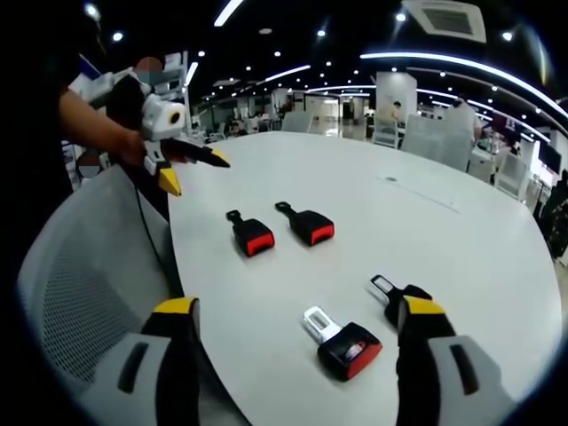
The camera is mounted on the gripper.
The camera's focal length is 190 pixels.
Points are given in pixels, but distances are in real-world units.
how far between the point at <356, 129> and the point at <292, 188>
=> I get 5294 millimeters.
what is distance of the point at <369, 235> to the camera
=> It's roughly 309 millimeters from the lens.
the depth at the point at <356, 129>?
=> 4752 millimeters from the camera.
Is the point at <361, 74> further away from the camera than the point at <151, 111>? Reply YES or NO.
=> YES.
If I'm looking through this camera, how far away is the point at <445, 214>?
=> It's roughly 354 millimeters from the lens.
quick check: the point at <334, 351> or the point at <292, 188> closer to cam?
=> The closer one is the point at <334, 351>.
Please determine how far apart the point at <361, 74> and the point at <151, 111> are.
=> Approximately 6192 millimeters.
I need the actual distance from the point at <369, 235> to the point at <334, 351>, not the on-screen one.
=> My estimate is 222 millimeters.
